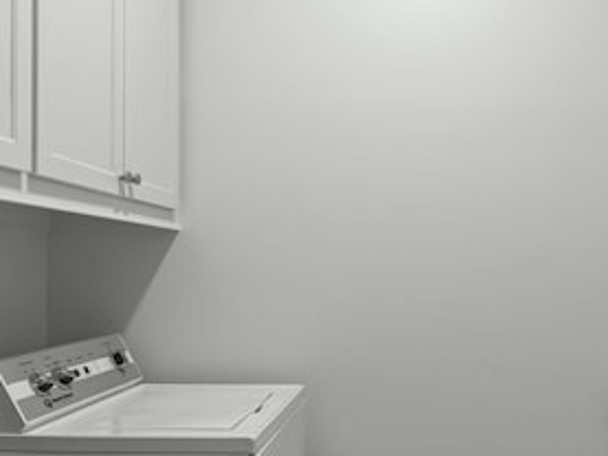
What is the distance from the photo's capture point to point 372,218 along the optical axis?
8.36 feet

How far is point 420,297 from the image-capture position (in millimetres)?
2516

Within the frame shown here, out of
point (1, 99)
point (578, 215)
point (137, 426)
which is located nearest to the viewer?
point (1, 99)

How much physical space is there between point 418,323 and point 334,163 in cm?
57

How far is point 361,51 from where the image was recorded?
258 centimetres

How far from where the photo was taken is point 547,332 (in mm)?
2457

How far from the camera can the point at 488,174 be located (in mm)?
2501

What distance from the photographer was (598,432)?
242cm

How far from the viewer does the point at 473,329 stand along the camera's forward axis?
2.49 m

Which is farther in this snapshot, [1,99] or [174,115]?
[174,115]

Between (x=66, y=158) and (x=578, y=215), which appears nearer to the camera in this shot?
(x=66, y=158)

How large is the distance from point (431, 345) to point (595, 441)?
0.60 m

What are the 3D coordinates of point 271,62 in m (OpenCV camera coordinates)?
(-0.09, -0.52, 2.62)

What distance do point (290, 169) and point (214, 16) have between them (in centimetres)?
54

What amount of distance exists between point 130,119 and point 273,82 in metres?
0.60

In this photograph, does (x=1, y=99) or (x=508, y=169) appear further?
(x=508, y=169)

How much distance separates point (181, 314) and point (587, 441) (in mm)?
1342

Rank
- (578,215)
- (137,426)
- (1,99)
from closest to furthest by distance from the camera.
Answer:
(1,99)
(137,426)
(578,215)

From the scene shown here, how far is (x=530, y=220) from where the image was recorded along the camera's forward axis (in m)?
2.48

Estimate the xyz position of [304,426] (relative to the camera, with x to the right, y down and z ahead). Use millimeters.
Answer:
(4, 611, 2470)

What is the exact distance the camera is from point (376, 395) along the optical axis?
252cm

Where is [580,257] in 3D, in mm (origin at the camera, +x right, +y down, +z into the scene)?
(868, 92, 2451)

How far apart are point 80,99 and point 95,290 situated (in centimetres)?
97
